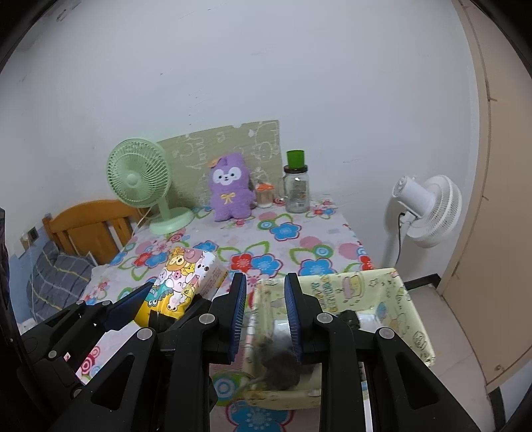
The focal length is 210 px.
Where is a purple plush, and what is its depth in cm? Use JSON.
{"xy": [231, 198], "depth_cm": 61.5}
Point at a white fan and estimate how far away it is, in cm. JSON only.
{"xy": [433, 204], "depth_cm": 53.6}
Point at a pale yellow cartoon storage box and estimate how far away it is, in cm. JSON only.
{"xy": [379, 299], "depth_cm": 26.1}
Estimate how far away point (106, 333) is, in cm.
28.5
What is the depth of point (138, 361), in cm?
4.9
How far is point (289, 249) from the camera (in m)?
0.478
